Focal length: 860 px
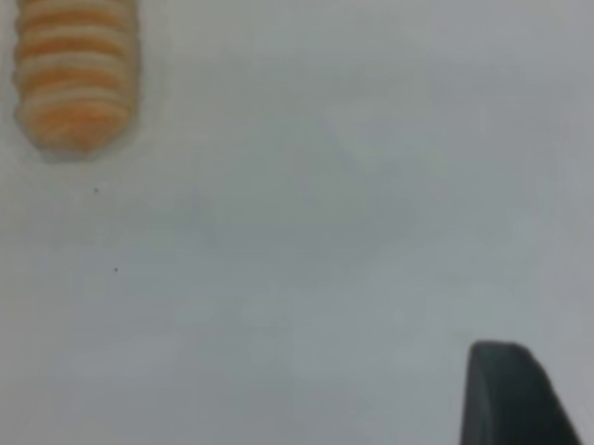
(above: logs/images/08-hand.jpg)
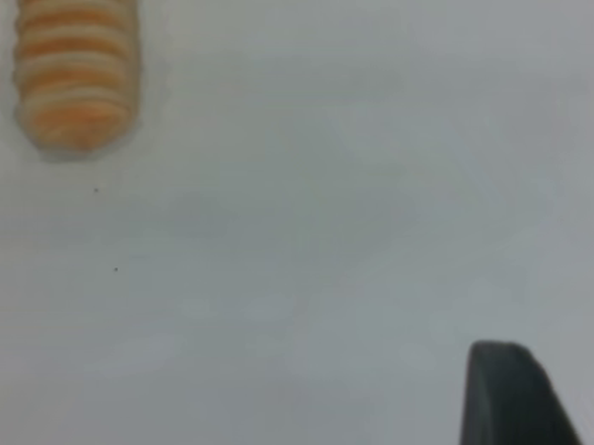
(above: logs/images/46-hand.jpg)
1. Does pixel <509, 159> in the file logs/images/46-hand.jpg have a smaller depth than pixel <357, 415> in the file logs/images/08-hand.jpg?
no
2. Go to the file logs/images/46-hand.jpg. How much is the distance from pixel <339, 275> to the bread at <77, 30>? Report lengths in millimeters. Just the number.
184
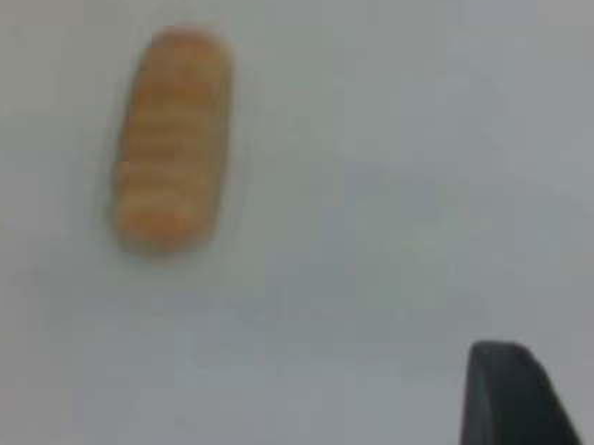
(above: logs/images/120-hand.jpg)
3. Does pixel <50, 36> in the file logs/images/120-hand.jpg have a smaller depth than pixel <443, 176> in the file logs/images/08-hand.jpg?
no
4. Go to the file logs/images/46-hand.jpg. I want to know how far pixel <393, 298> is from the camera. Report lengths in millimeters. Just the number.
440
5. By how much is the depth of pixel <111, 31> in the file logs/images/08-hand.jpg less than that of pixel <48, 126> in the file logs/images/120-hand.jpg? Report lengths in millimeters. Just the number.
81
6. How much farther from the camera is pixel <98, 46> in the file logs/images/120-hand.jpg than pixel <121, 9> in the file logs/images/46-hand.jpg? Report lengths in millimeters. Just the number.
104
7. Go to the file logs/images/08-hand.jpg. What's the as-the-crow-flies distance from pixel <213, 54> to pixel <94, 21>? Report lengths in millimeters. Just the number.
75
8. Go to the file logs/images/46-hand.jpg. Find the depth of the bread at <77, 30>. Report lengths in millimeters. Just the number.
435
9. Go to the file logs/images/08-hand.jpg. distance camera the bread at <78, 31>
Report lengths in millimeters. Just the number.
434
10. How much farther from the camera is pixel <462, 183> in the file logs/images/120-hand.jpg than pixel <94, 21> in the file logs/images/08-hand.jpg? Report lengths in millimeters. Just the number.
96
